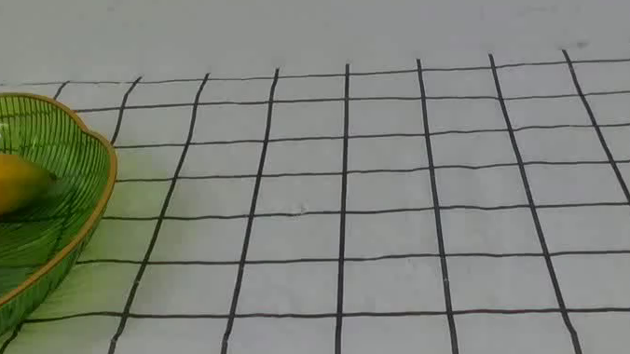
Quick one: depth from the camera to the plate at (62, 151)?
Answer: 46.3 cm
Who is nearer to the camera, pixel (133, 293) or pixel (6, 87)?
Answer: pixel (133, 293)
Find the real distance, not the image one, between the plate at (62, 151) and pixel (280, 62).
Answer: 18.8 cm
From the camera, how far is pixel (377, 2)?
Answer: 57.2 cm
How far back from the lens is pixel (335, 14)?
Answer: 57.6 cm
